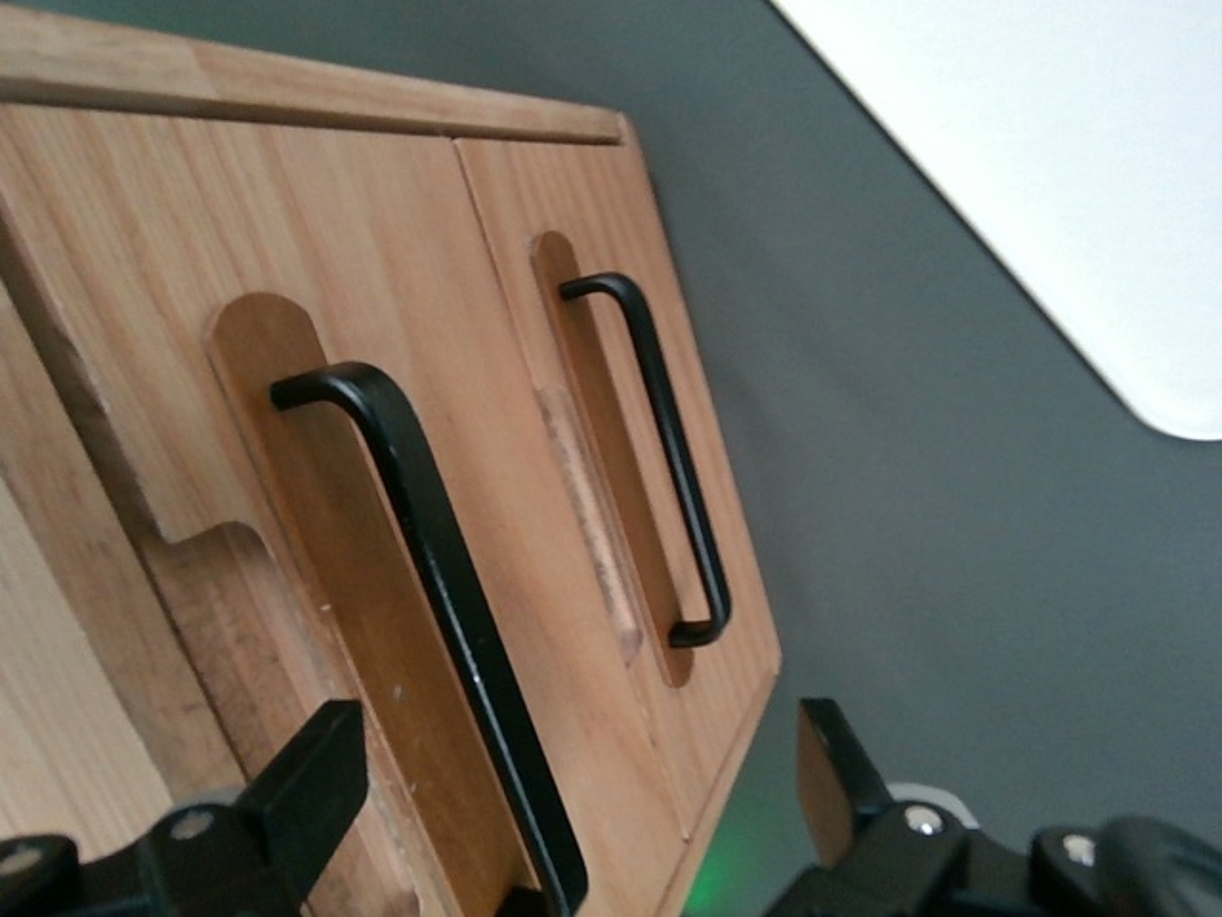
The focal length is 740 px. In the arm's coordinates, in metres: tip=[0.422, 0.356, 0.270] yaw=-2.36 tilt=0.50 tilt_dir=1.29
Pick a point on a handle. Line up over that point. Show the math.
Handle: at (363, 390)
Spot straight below the gripper: (832, 381)
Error right in the picture ≈ -0.054 m
Error up in the picture ≈ 0.062 m
Picture right, in the arm's axes = (cos(yaw), sin(yaw)) = (cos(-2.36), sin(-2.36)) = (-0.710, -0.704)
Picture up, in the arm's axes = (-sin(yaw), cos(yaw)) = (0.704, -0.710)
Move = error right × picture right + error up × picture up = -0.054 × (-0.710, -0.704) + 0.062 × (0.704, -0.710) = (0.082, -0.006) m
New position = tip + move = (0.422, 0.356) + (0.082, -0.006) = (0.504, 0.350) m
Distance to move = √(0.082² + (-0.006)²) = 0.082 m
Already lined up (within 0.02 m)? 0.082 ≥ 0.02, so no
